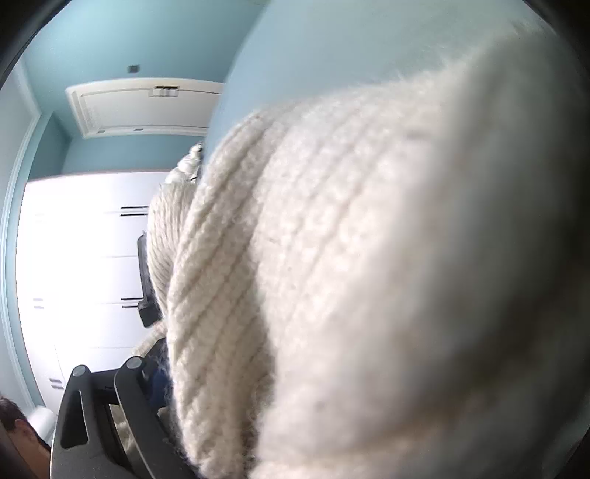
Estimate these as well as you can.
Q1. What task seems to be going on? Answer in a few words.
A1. Handling a knitted garment

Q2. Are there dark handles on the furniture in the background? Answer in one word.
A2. Yes

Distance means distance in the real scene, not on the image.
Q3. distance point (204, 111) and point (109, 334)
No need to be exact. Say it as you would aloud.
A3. Two hundred twenty-nine centimetres

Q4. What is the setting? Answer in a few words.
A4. An indoor room with blue walls

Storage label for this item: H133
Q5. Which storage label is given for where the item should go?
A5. The item should go to the place labelled H133.

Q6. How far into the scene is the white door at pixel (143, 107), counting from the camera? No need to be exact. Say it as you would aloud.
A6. One hundred fifty-nine centimetres

